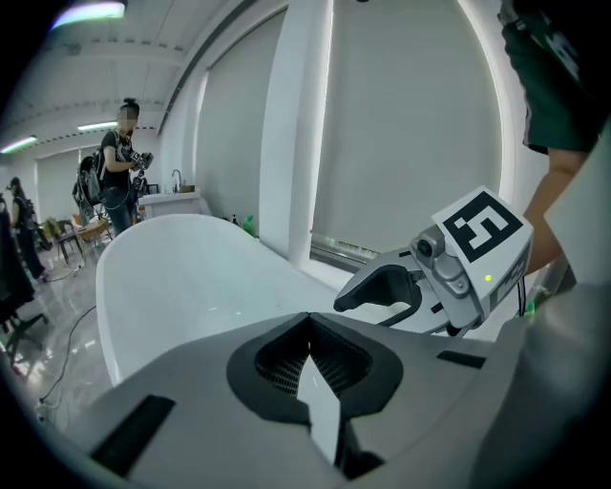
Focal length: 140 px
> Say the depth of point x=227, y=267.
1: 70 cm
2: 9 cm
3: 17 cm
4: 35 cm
1
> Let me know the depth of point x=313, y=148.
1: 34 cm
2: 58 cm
2
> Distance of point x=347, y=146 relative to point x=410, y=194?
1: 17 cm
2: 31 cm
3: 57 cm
2
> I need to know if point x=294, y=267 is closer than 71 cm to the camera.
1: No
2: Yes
2
